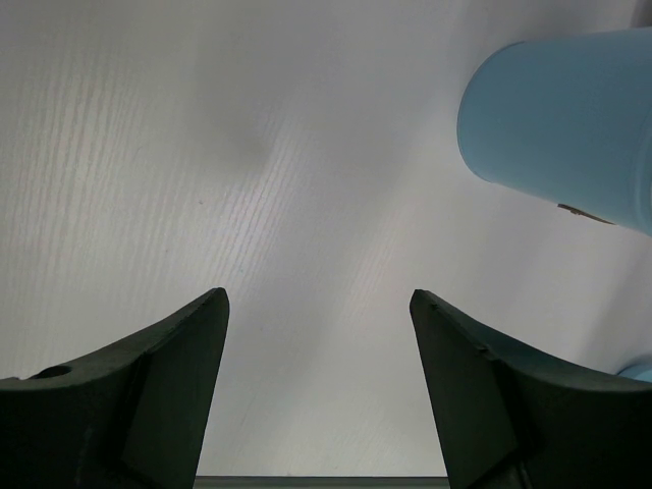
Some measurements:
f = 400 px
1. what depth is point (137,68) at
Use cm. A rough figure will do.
That's 22 cm.
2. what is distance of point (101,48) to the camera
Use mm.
Approximately 208 mm.
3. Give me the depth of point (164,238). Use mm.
About 256 mm.
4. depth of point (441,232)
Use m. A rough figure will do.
Around 0.33 m.
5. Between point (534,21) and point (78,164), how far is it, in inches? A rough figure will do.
About 13 in apart.
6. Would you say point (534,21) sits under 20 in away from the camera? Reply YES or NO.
YES
